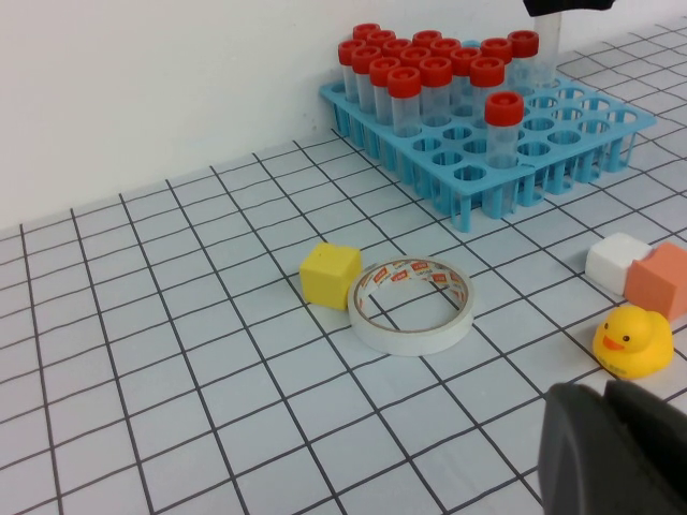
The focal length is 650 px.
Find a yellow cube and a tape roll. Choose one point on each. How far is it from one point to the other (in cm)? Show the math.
Yellow cube: pixel (330, 268), depth ≈ 47.9 cm
Tape roll: pixel (421, 342), depth ≈ 44.4 cm
Difference across the image ≈ 8.1 cm
Depth difference = 47.9 − 44.4 = 3.5 cm
Straight-line distance = √(difference across the image² + depth difference²) = √(8.1² + 3.5²) = 8.8 cm
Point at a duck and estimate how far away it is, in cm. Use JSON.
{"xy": [633, 348], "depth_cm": 40.0}
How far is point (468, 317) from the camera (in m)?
0.46
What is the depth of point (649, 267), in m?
0.45
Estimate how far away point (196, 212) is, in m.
0.62
